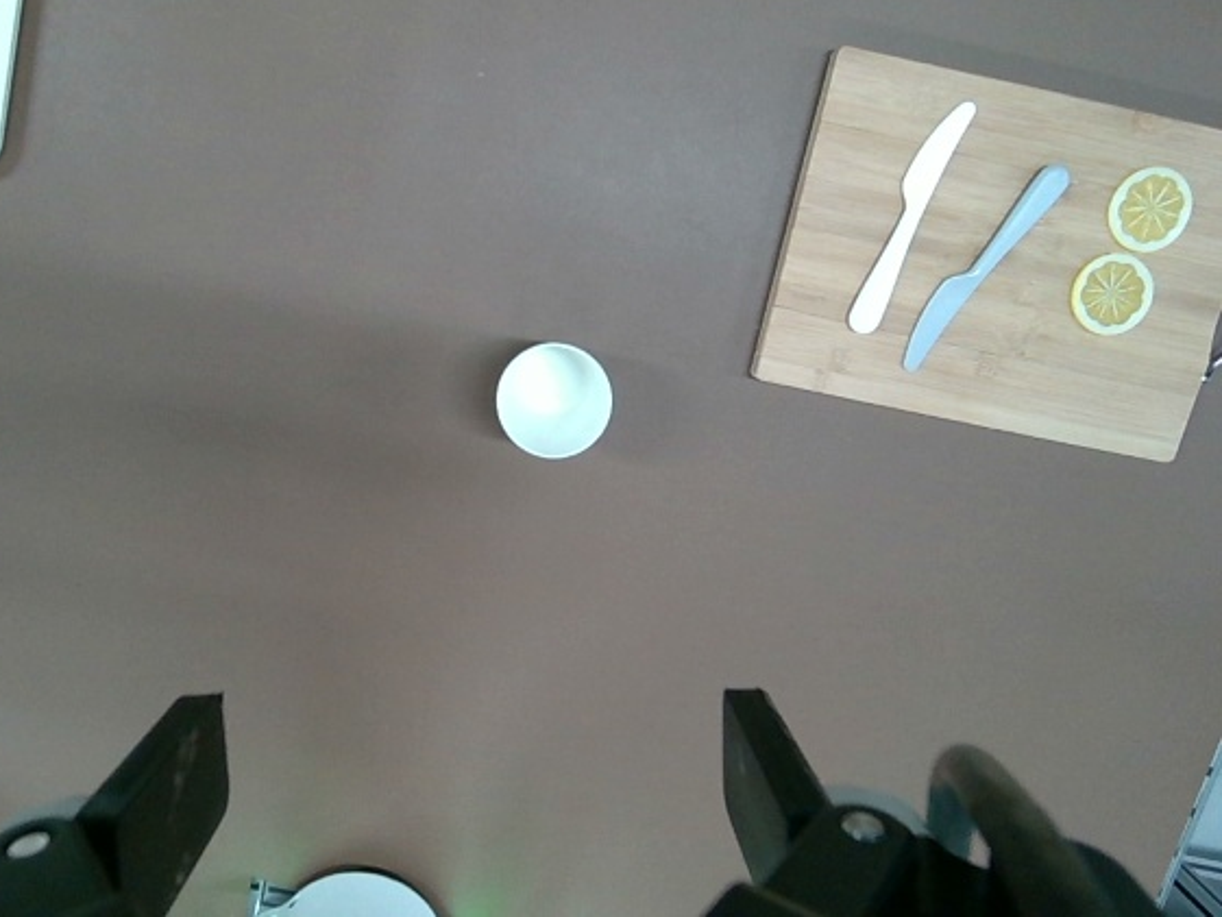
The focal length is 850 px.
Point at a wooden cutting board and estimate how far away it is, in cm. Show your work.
Location: (1005, 286)
Edges: (966, 424), (1040, 90)
Apparent size = √((1040 - 966)² + (424 - 90)²) = 342 px
Actual size ≈ 24.2 cm
Distance = focal length · actual size / apparent size = 850 · 24.2 / 342 = 60.1 cm
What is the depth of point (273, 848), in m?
0.71
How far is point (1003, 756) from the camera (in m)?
0.69
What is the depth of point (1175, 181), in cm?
60.2
